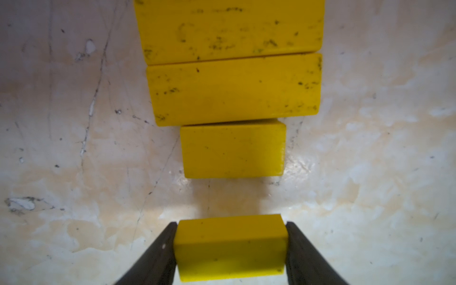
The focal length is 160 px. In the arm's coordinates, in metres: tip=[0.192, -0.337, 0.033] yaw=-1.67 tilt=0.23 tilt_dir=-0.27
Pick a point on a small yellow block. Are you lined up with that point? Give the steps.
Small yellow block: at (229, 249)
Where the gripper would land: (230, 232)
Error right in the image ~ -0.001 m
Error up in the image ~ 0.002 m
Image right, in the arm's axes = (cos(yaw), sin(yaw)) = (cos(-1.67), sin(-1.67)) = (-0.099, -0.995)
Image up, in the arm's axes = (-sin(yaw), cos(yaw)) = (0.995, -0.099)
Move = error right * image right + error up * image up = -0.001 * (-0.099, -0.995) + 0.002 * (0.995, -0.099) = (0.002, 0.001) m
Target = tip + move = (0.192, -0.337) + (0.002, 0.001) = (0.194, -0.336) m
Distance to move = sqrt(0.002**2 + 0.001**2) = 0.002 m
Lined up (within 0.02 m)? 0.002 < 0.02, so yes
